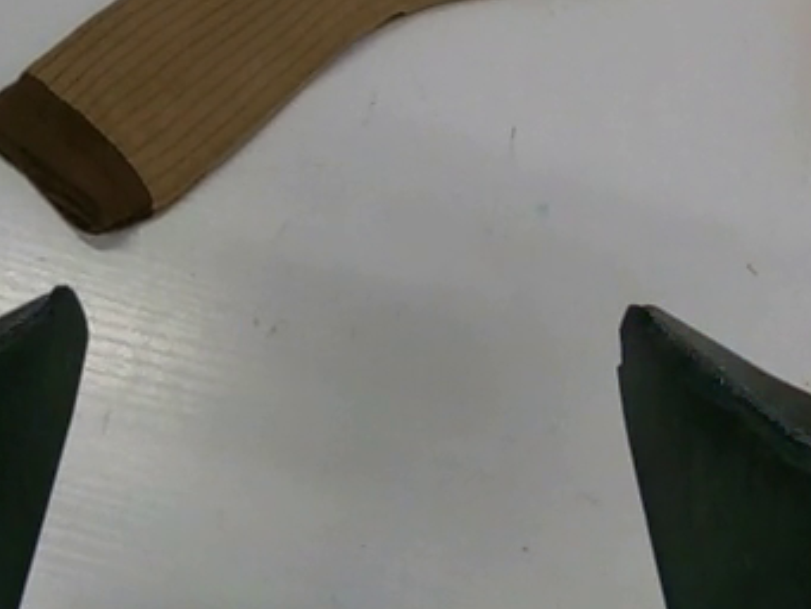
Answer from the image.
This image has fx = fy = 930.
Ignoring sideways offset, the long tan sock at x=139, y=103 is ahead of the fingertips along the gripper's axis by 0.180 meters.
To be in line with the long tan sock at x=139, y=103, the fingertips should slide 0.093 meters to the left.
